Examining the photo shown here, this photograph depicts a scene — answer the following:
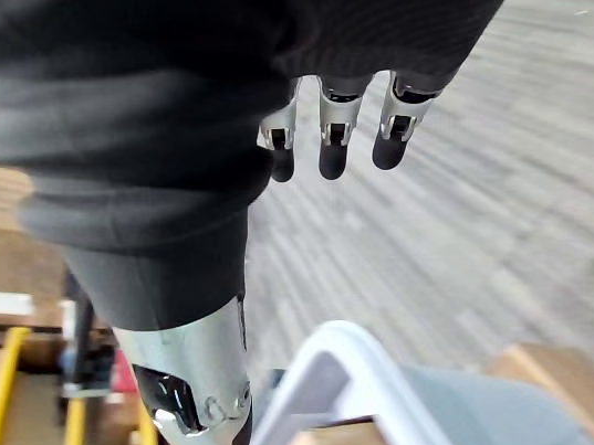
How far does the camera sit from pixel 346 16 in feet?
0.210

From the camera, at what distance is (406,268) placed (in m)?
0.830

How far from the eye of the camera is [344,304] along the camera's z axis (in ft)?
3.231

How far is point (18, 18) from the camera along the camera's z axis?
3.8 cm

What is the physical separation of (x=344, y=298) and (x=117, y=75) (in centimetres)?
99.0

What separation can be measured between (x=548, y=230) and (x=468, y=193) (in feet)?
0.552

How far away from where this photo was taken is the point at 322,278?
1.089m

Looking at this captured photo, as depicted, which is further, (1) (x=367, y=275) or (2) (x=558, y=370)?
(1) (x=367, y=275)

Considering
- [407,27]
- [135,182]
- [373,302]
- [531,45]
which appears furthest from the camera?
[373,302]

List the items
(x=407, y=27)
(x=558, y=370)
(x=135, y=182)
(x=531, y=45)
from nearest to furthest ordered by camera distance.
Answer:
(x=135, y=182) → (x=407, y=27) → (x=558, y=370) → (x=531, y=45)

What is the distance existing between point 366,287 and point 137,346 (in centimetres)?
90.7

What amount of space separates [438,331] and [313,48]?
0.782 m

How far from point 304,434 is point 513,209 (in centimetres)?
62.1

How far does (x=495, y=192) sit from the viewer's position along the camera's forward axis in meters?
0.696

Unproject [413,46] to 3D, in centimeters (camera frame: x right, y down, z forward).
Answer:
(2.5, -3.8, 7.8)

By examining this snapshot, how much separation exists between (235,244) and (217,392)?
3.4cm

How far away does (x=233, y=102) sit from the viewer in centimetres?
5.2

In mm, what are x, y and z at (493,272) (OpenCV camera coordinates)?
(383, 98, 666)

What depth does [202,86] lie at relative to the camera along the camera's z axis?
0.157 feet

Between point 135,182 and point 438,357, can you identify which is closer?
point 135,182

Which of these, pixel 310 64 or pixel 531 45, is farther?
pixel 531 45

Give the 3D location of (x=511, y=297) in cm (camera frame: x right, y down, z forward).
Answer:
(39.7, 14.0, 63.1)

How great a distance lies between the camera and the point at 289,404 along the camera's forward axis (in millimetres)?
310
